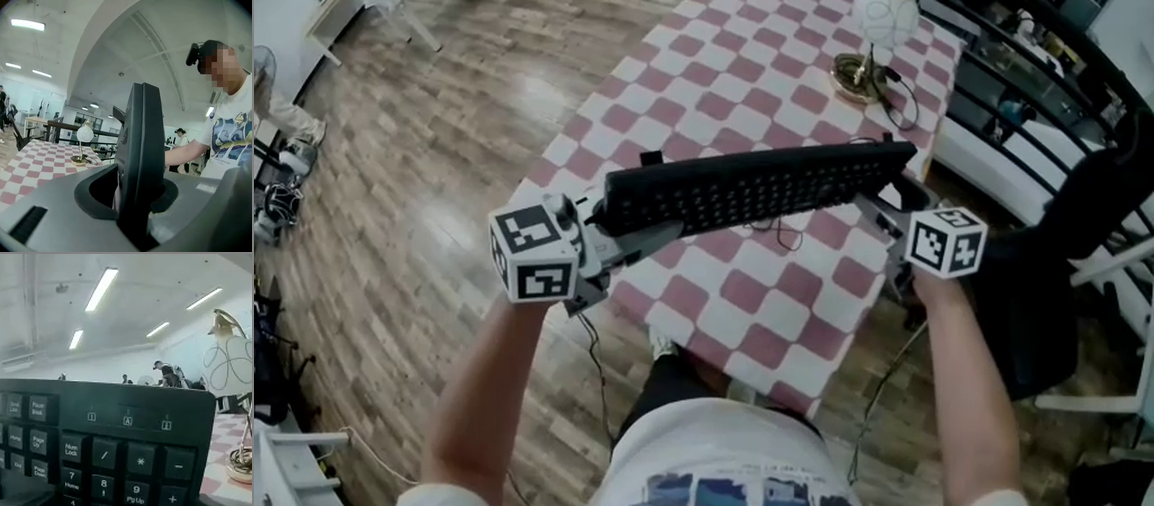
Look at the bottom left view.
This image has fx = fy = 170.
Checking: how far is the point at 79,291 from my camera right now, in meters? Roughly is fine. It's 4.00 m away.
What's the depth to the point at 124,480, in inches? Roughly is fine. It's roughly 3 in from the lens.
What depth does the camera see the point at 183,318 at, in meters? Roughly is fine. 6.38 m.
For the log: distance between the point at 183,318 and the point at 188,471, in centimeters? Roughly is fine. Somewhere around 711 cm.
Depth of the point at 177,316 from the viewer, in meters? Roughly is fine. Approximately 6.34 m.
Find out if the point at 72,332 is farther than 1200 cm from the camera Nope
